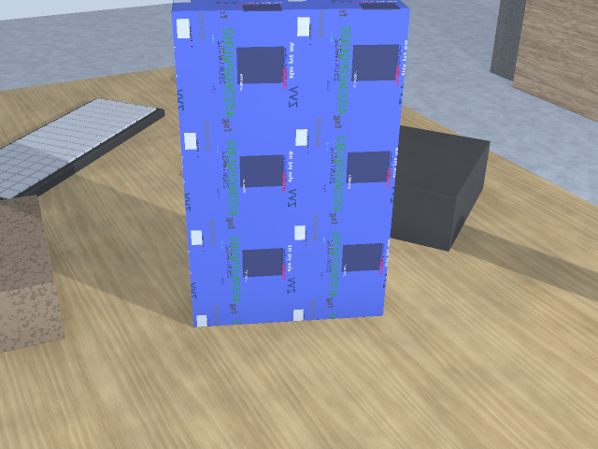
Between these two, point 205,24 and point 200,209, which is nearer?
point 205,24

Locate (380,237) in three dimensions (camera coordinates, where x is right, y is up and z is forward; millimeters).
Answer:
(75, -12, 663)

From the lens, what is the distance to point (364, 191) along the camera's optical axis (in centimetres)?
63.8

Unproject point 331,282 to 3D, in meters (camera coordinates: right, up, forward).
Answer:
(0.030, -0.054, 0.681)

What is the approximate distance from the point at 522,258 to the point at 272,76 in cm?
38.9

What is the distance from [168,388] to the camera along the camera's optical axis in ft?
2.017

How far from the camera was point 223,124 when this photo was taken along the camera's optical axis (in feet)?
1.941

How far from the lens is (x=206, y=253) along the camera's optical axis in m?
0.649

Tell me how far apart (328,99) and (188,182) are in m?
0.138

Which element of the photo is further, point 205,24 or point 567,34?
point 567,34

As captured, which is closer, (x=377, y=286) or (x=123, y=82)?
(x=377, y=286)

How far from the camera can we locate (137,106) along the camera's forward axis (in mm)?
1161

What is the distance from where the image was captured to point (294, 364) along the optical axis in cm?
64.5

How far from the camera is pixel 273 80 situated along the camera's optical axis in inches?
22.77

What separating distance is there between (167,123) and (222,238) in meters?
0.545

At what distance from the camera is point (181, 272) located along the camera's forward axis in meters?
0.771

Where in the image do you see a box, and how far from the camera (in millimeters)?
(289, 154), 612 millimeters

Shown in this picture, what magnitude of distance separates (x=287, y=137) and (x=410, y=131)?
14.98 inches
